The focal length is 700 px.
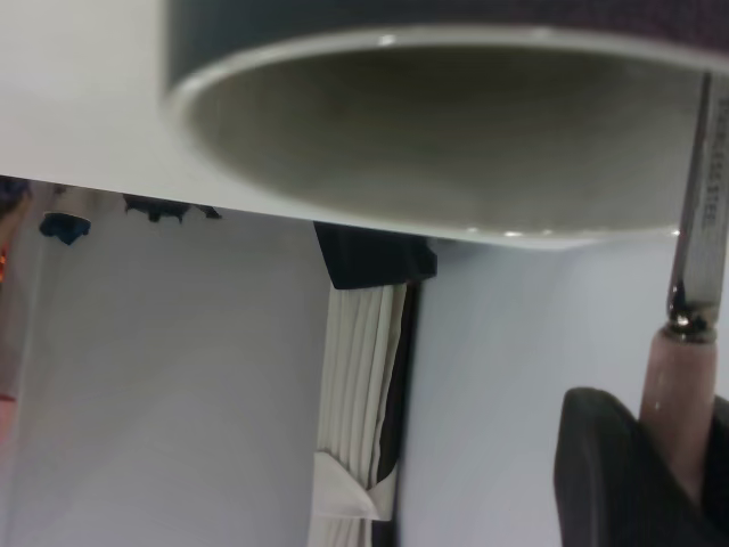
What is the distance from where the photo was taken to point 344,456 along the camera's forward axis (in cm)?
129.8

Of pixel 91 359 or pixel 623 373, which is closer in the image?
pixel 623 373

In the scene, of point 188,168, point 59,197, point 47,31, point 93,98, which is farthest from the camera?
point 59,197

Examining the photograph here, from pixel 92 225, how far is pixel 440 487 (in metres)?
0.94

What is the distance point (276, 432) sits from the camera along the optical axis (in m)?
1.49

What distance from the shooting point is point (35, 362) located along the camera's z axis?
1500 mm

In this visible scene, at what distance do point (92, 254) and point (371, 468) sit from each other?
2.483ft

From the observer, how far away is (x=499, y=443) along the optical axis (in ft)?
2.81

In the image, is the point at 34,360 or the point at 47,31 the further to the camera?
the point at 34,360

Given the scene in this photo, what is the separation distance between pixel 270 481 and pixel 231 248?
504 millimetres

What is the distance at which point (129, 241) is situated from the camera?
150.2 centimetres

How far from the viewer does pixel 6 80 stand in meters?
0.37

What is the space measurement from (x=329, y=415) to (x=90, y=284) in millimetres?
602

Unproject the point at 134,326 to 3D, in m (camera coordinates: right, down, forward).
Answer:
(-0.507, 0.096, 1.500)

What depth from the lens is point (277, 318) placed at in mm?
1500

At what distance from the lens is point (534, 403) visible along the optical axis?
0.77 metres

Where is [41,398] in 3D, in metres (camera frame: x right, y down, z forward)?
(-0.703, 0.248, 1.498)

